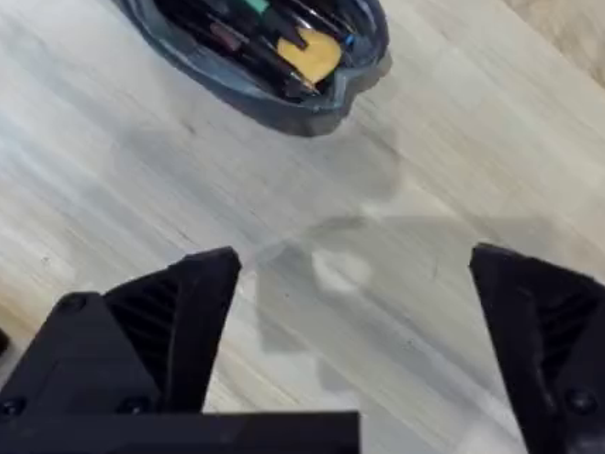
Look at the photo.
1. Estimate how far from the lens point (480,330) is. Roughly is fine.
15 inches.
2. How far away does point (278,83) sit from the point where this was shot? Roughly is fine.
13 inches.
3. Does the gap between the lens and point (349,309) exceed 30 inches? Write 1 for yes and 0 for no.
0
4. Camera distance of point (86,195)? Roughly is fine.
15 inches.
5. i need the depth for point (315,306)
Roughly is fine.
15 inches.
6. I'd like to know the distance between point (480,330) and point (24,54). Roughly is fine.
15 inches.
7. Tell me the distance from the viewpoint to point (11,57). Roughly is fine.
15 inches.
8. Say the depth of point (24,54). Roughly is fine.
15 inches.
